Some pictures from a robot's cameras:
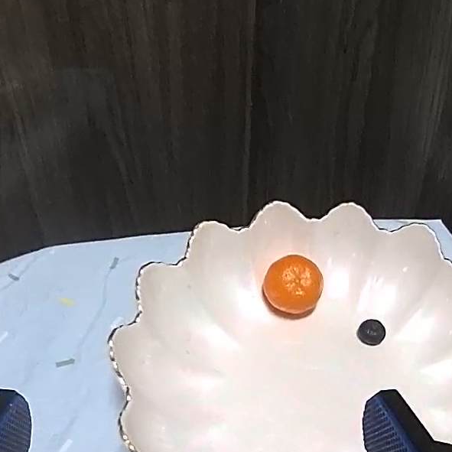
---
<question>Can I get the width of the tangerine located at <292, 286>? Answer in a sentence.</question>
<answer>The real-world width of the tangerine located at <292, 286> is close to 1.8 inches.</answer>
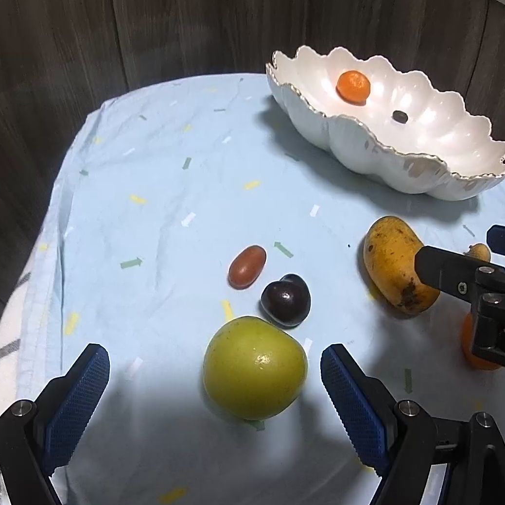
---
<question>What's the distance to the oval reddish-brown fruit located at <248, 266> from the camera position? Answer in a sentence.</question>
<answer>The distance from the camera to the oval reddish-brown fruit located at <248, 266> is 6.9 inches.</answer>
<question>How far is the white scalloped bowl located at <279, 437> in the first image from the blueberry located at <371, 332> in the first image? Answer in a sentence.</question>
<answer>The distance of the white scalloped bowl located at <279, 437> in the first image from the blueberry located at <371, 332> in the first image is about 4.4 inches.</answer>
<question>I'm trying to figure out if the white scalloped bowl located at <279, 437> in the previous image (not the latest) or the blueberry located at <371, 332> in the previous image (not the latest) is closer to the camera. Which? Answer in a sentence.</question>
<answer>When the white scalloped bowl located at <279, 437> in the previous image (not the latest) and the blueberry located at <371, 332> in the previous image (not the latest) are compared by distance to the camera, the closer is the white scalloped bowl.</answer>
